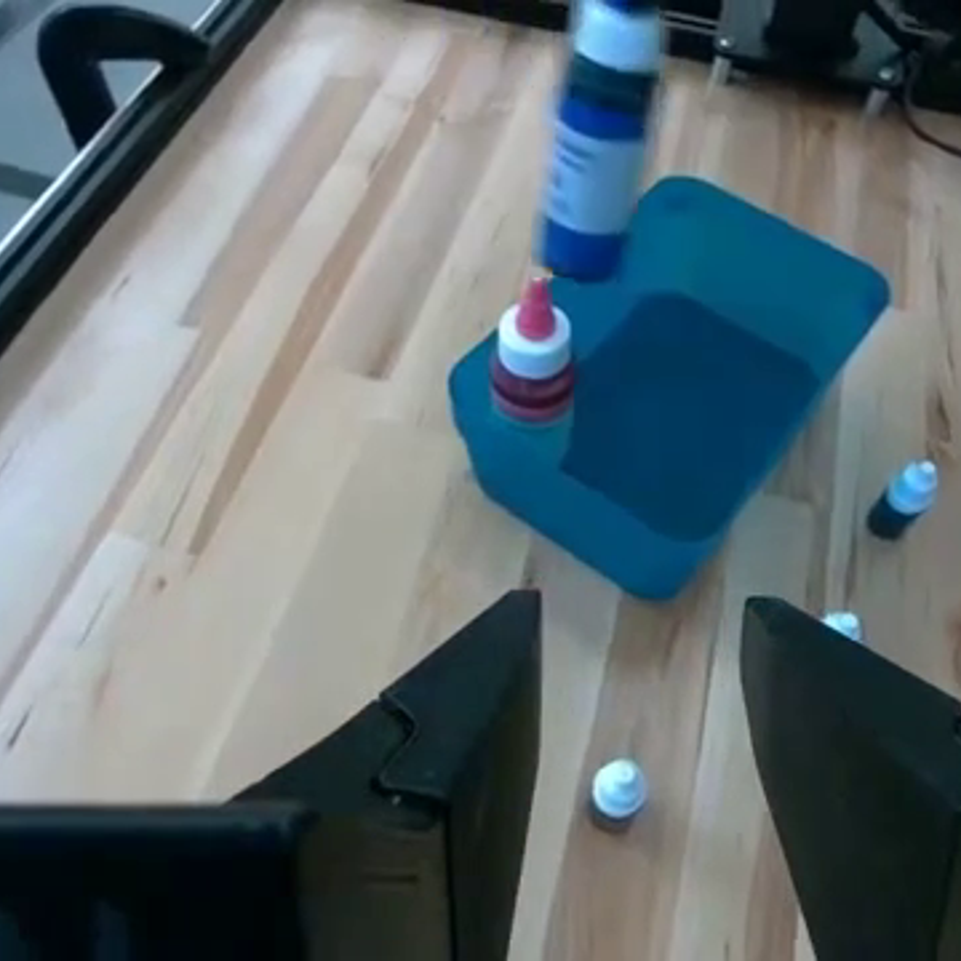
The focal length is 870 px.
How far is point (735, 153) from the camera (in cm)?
54.7
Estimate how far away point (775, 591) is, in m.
0.380
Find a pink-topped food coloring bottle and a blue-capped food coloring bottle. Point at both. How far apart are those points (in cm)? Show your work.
Pink-topped food coloring bottle: pixel (532, 361), depth ≈ 31.8 cm
Blue-capped food coloring bottle: pixel (596, 137), depth ≈ 29.7 cm
Offset across the image ≈ 7.8 cm
Depth offset = 31.8 - 29.7 = 2.1 cm
Straight-line distance = sqrt(offset across the image^2 + depth offset^2) = sqrt(7.8^2 + 2.1^2) = 8.1 cm
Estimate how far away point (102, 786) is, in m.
0.313
